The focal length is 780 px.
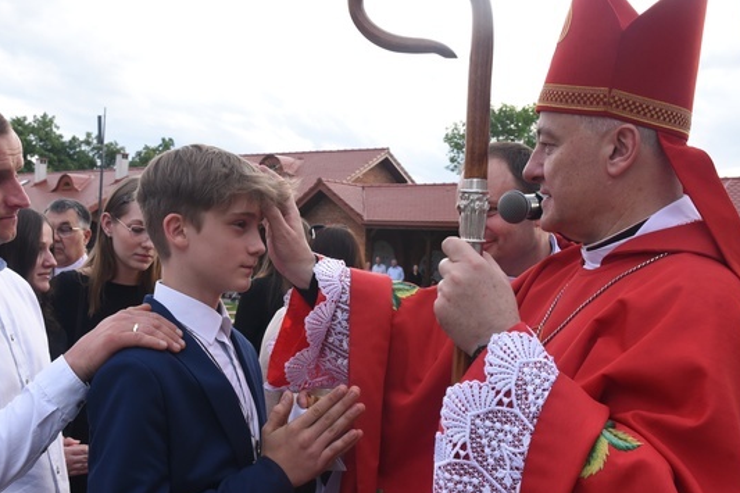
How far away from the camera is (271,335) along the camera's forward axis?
134 inches

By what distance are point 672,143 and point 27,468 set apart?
1717 millimetres

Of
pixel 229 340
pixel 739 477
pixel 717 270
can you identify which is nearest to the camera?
pixel 739 477

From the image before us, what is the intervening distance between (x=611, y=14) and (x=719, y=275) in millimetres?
691

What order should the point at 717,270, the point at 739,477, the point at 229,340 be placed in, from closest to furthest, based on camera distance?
1. the point at 739,477
2. the point at 717,270
3. the point at 229,340

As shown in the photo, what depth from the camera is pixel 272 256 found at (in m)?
2.31

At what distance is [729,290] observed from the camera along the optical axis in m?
1.71

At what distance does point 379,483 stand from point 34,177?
39279mm

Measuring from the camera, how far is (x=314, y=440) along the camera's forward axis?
1850mm

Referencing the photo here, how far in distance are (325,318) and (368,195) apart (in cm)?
2303

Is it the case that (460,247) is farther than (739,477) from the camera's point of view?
Yes

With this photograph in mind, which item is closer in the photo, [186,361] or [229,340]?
[186,361]

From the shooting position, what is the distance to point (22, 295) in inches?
97.4

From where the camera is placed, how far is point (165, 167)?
2.03m

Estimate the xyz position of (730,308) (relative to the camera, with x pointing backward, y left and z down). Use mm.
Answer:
(-1658, -738, 129)

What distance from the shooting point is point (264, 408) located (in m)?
2.20

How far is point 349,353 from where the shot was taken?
223cm

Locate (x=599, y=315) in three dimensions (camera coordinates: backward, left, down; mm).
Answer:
(-1813, -517, 158)

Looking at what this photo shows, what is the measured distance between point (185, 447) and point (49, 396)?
0.35m

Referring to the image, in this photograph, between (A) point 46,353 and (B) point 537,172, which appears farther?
(A) point 46,353

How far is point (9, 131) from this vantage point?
7.10 ft

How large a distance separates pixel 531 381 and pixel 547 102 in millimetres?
775

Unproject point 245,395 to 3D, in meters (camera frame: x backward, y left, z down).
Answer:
(-2.06, 0.33, 0.39)
